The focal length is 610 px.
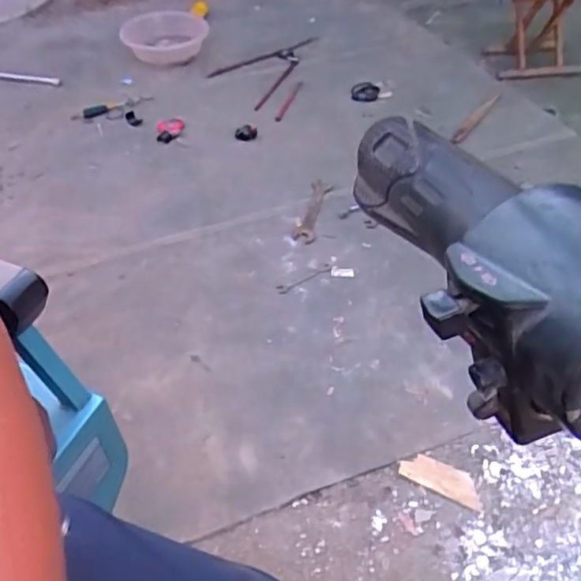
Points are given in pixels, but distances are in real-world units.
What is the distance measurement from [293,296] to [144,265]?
1.321ft

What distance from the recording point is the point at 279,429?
3.891 ft

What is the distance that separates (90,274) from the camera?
5.068ft

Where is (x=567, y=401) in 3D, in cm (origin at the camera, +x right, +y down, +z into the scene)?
(6.1, 2.5, 13.5)

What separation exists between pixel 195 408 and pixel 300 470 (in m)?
0.248

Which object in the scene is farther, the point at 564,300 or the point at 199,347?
the point at 199,347

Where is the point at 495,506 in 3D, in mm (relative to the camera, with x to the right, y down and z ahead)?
(366, 385, 1085)

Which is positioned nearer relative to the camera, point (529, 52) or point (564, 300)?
point (564, 300)

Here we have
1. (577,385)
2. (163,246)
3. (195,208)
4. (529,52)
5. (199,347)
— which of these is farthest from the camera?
(529,52)

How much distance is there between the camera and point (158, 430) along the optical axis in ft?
3.910

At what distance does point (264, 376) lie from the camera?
128.2cm

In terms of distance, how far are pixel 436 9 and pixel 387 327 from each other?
4.601ft

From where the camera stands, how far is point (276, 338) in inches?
53.67

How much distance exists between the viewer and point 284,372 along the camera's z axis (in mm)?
1285

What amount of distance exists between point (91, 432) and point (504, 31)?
1.899 metres

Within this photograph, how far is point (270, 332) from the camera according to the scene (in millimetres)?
1378

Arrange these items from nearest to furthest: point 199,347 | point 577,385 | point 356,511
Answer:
point 577,385
point 356,511
point 199,347

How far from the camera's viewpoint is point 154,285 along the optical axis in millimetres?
1508

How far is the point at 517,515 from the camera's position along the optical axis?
1073 mm

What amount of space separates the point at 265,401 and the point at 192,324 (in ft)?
0.985

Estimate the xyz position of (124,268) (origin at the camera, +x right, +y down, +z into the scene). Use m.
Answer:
(-0.418, -0.055, 1.531)

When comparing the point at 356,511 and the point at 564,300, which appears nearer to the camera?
the point at 564,300

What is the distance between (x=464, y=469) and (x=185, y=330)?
0.674 metres
